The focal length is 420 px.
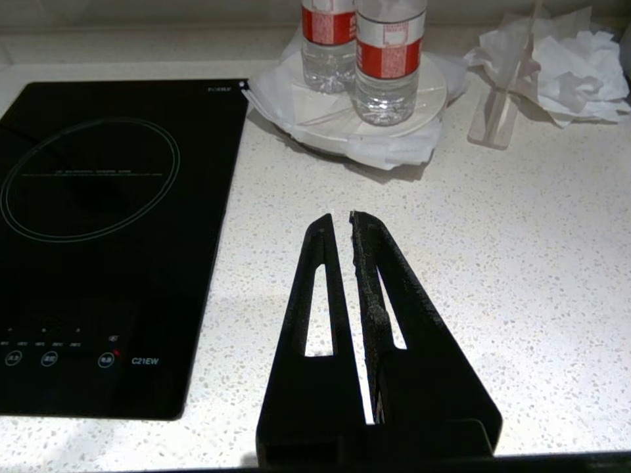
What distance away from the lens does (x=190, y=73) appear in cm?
56.4

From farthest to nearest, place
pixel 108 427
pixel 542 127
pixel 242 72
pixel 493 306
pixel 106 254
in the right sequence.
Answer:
pixel 242 72
pixel 542 127
pixel 106 254
pixel 493 306
pixel 108 427

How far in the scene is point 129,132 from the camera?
0.49 meters

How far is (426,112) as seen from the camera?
17.60 inches

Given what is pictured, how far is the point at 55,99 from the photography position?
538 mm

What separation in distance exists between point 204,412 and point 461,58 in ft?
1.67

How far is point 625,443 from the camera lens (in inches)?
11.09

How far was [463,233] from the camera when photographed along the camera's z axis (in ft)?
1.29

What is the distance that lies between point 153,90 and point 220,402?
0.41 metres

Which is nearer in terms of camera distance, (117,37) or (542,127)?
(542,127)

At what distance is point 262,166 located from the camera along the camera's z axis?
1.491 feet

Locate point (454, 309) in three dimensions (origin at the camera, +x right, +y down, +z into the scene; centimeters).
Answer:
(11.4, 6.0, 34.7)

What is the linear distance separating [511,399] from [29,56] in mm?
718

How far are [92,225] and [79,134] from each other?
5.93 inches

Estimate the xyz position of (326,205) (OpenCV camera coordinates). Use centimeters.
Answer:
(1.1, -3.1, 41.9)

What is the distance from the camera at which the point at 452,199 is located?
418 millimetres

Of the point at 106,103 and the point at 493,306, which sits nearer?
the point at 493,306

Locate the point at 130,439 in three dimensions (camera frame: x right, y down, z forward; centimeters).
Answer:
(-13.0, 14.3, 29.3)

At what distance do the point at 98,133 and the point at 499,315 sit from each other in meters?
0.47

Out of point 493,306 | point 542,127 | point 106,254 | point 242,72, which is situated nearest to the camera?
point 493,306

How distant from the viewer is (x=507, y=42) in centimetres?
49.7

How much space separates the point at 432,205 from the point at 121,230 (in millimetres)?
302
